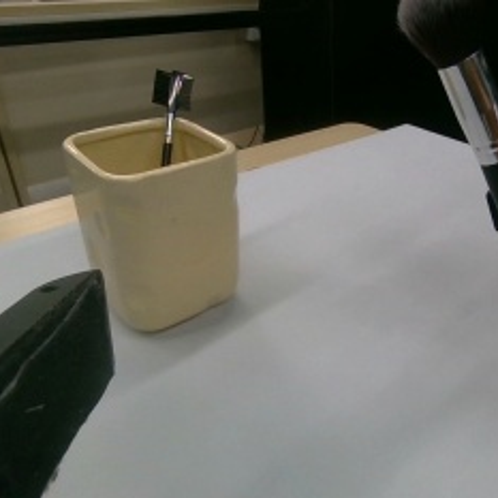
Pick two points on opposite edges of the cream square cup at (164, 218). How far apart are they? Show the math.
Real size ≈ 12.8 cm
Edges: (143, 123), (186, 317)
Size in the image = √((186 − 143)² + (317 − 123)²) = 199 px
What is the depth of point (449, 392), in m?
0.261
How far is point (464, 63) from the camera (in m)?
0.193
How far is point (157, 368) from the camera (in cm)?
26.9
